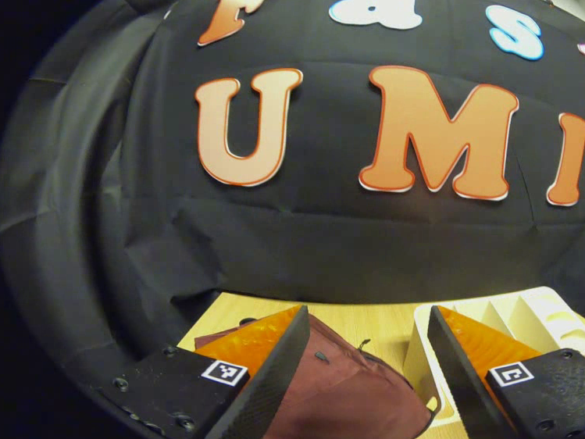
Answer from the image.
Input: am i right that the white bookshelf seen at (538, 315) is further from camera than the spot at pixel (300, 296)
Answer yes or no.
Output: No
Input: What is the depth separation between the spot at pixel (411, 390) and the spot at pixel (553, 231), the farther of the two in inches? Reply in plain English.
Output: I'd say 5.5 inches.
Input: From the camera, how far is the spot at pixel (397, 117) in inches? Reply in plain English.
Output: About 18.3 inches.
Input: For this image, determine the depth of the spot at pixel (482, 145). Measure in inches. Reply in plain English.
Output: About 17.0 inches.
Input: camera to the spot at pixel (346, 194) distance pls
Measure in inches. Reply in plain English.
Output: 22.0 inches or so.
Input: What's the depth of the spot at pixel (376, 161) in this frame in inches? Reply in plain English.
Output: 20.2 inches or so.
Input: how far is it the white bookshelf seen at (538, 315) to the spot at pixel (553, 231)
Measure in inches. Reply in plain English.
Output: roughly 16.4 inches
